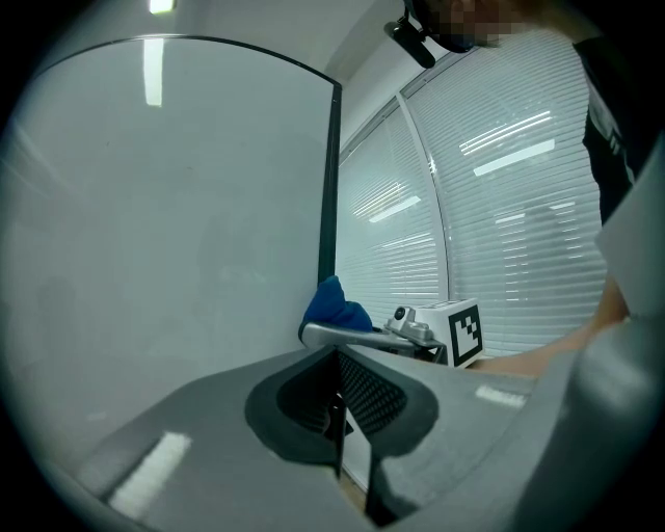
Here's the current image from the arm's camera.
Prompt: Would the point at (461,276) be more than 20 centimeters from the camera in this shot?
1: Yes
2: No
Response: 1

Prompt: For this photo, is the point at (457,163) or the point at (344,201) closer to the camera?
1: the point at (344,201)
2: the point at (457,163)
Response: 2

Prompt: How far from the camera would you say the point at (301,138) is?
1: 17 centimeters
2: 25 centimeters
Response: 1

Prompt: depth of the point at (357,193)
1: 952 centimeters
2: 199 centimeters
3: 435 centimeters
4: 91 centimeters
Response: 4

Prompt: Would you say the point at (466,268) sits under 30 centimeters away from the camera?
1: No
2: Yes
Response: 1

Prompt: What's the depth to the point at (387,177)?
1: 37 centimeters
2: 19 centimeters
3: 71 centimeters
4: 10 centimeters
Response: 3

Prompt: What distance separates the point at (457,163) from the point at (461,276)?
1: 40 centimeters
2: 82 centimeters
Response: 1

